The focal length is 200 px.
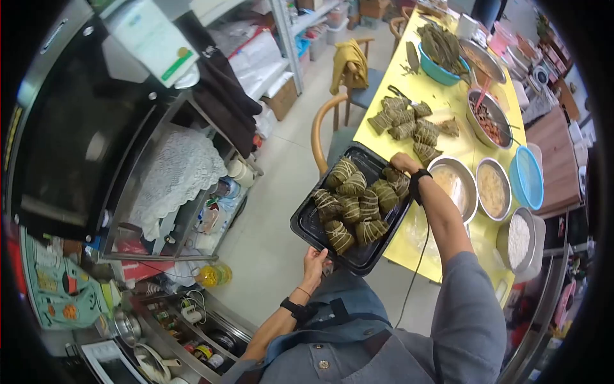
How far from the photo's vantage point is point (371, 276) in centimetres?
190.3

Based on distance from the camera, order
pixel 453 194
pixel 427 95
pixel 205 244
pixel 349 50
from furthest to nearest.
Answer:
1. pixel 205 244
2. pixel 349 50
3. pixel 427 95
4. pixel 453 194

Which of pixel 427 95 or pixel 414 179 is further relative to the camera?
pixel 427 95

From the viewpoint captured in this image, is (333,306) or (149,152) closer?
(333,306)

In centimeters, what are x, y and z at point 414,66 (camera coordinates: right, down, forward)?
(58.4, -64.7, 73.6)

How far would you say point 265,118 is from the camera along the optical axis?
1.480 meters

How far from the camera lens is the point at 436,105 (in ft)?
2.167

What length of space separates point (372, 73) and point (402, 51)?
48.14 inches

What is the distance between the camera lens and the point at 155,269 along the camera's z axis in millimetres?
873

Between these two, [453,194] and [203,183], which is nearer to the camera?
[453,194]

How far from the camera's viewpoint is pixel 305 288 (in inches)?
17.32

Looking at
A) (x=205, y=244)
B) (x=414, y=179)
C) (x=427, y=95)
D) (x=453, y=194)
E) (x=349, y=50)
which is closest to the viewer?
(x=414, y=179)

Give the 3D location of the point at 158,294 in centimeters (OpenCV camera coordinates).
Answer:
(-98.7, 70.8, 93.9)

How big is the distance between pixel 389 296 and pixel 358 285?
166.7 centimetres

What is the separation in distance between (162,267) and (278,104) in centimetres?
144.4

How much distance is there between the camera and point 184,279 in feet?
3.485

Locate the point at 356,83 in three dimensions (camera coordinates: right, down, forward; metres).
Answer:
(0.338, -0.667, 1.045)

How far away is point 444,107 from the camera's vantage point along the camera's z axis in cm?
64.0

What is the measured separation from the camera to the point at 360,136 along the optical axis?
0.651 meters

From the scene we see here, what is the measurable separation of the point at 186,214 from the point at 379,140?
103.7 centimetres

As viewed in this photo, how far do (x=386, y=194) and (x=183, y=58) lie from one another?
31.41 inches

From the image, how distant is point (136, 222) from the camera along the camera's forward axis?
0.765 m

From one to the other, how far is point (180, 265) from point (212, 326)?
559 mm
